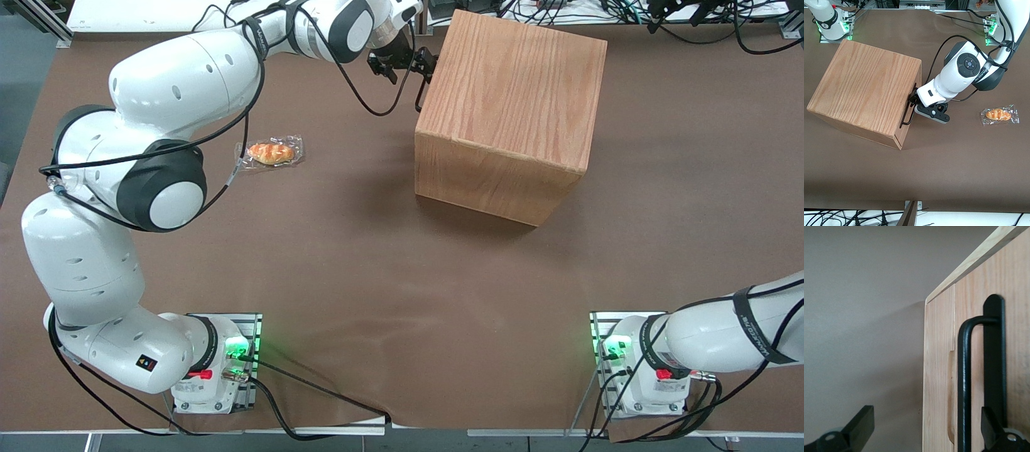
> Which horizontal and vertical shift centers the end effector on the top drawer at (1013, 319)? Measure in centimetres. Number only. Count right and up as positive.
+6.7, +7.2
